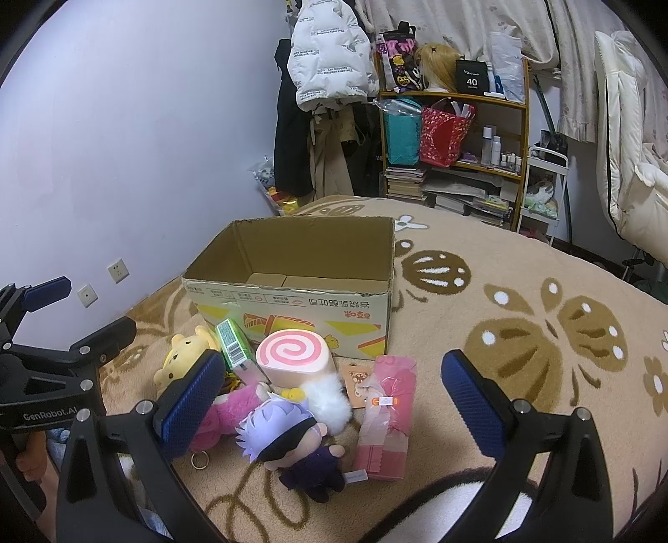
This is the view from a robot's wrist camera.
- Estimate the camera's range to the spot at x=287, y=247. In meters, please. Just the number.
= 0.389
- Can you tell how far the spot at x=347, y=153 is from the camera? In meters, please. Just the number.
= 1.198
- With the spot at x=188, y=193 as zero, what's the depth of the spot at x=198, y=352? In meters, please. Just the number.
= -0.798
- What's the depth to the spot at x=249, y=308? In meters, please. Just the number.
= 0.273
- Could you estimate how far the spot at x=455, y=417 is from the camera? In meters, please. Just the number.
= 0.216
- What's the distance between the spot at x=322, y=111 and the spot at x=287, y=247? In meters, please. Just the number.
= 0.937
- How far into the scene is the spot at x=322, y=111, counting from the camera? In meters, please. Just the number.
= 1.000
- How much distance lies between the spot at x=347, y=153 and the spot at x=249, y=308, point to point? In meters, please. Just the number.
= 1.149
